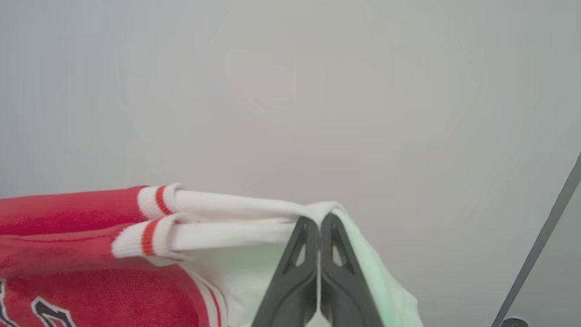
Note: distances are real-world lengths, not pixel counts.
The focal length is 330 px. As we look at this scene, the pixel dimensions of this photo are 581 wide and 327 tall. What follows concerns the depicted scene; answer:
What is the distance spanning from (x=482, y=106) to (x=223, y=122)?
362 mm

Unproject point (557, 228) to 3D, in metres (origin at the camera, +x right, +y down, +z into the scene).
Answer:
(0.386, 0.095, 0.443)

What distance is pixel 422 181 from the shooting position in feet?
1.52

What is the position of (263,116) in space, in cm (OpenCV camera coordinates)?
(-3.9, -6.9, 49.0)

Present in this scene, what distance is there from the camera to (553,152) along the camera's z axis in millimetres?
396

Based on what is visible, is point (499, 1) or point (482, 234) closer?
point (499, 1)

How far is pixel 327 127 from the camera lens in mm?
470

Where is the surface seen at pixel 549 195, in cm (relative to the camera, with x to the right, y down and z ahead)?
(35.6, 4.4, 42.3)

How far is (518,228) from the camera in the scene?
45.6cm

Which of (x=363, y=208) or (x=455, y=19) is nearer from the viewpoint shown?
(x=455, y=19)

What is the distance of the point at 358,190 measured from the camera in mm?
500

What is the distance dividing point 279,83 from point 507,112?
0.979ft

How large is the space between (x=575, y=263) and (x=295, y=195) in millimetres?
440

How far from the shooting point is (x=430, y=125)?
0.43m

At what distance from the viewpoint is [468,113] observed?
0.41m

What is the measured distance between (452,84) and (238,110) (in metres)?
0.29

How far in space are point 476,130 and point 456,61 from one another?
0.09 metres

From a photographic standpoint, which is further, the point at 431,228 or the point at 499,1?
the point at 431,228

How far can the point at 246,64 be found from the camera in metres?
0.46

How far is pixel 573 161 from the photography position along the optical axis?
15.54 inches
